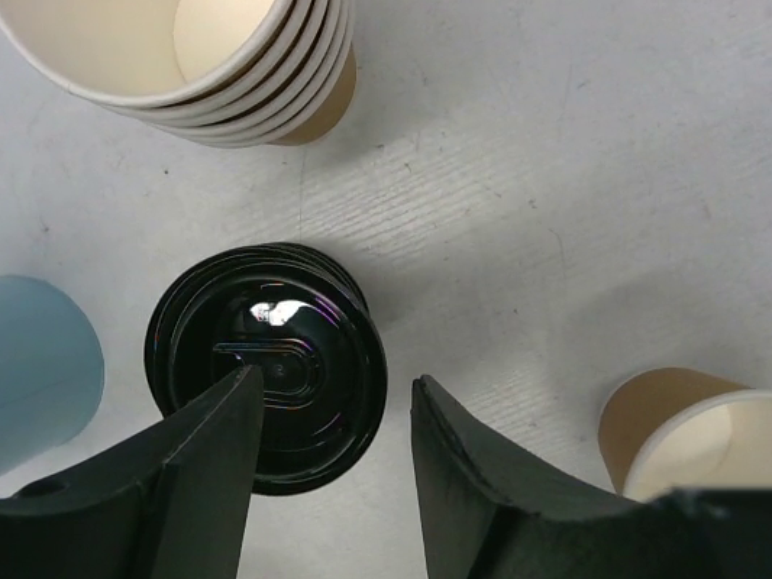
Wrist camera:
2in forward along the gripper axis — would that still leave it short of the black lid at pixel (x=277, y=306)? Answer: yes
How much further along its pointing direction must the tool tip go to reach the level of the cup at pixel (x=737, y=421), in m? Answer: about 0.06m
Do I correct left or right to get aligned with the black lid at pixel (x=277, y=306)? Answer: left
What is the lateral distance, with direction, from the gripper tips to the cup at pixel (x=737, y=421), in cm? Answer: 19cm to the right
